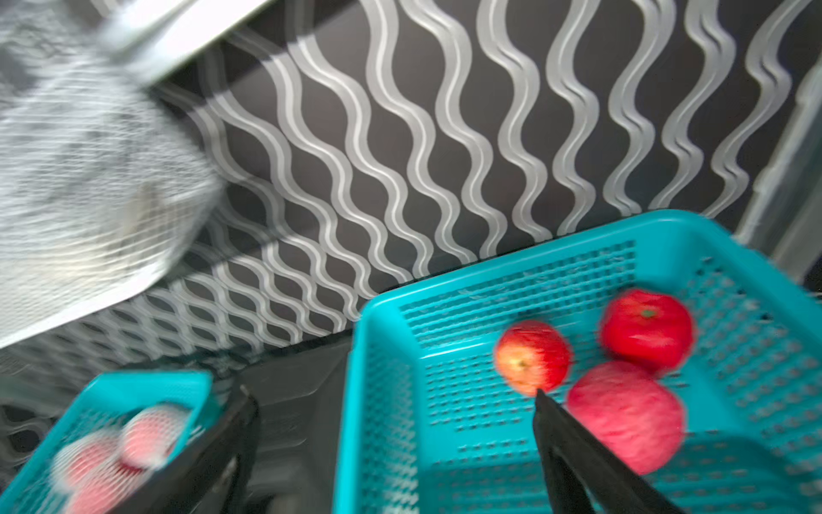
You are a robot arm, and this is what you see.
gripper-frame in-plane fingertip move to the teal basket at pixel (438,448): Right 42 mm, then down 233 mm
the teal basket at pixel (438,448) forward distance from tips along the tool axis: 130 mm
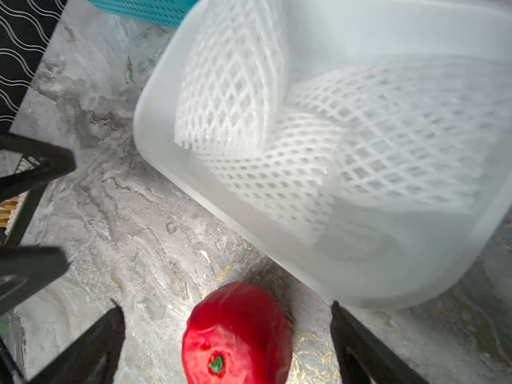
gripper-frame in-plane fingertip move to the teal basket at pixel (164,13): Left 84 mm, then up 153 mm
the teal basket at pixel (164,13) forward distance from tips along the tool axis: 283 mm
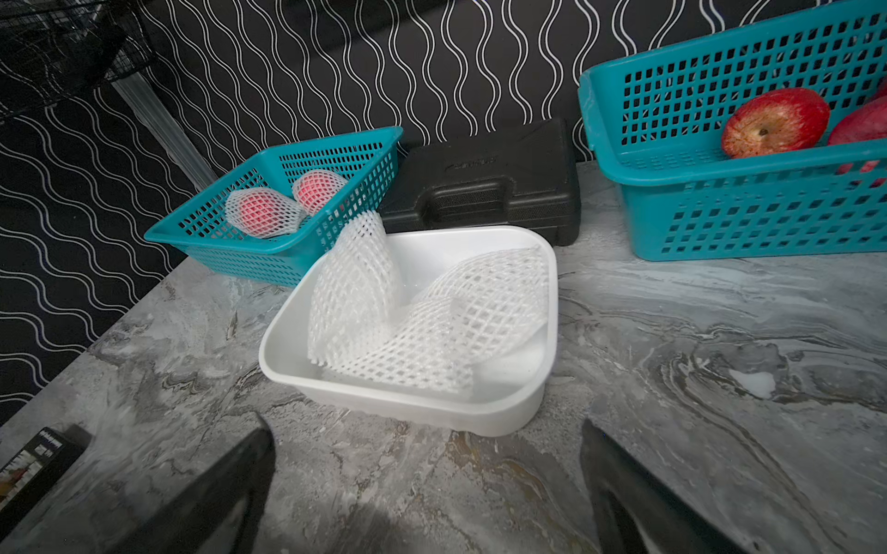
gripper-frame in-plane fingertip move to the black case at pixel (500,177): Right 76 mm, then up 20 mm
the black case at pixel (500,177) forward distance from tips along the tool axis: 291 mm
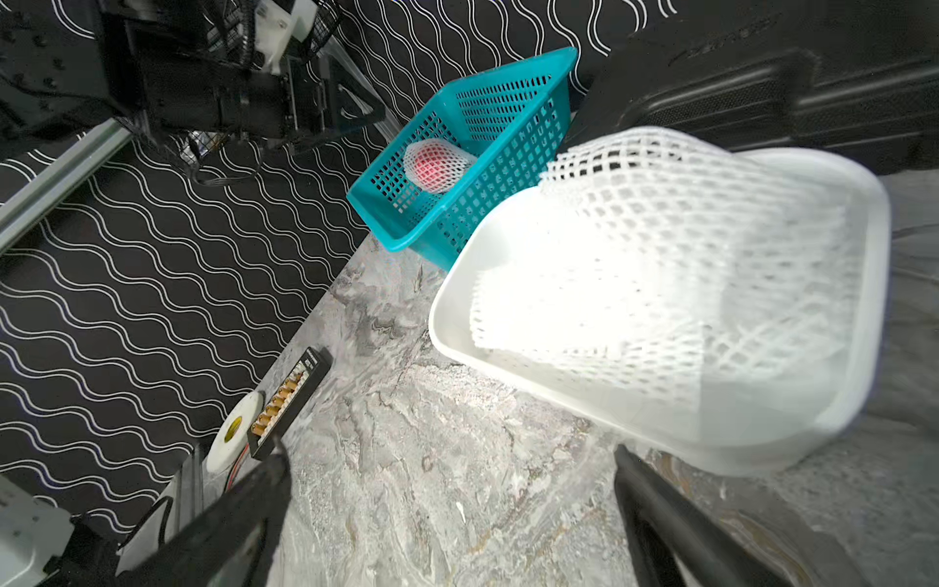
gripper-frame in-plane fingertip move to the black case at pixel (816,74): Right 203 mm, then up 105 mm
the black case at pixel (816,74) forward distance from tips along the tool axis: 155 mm
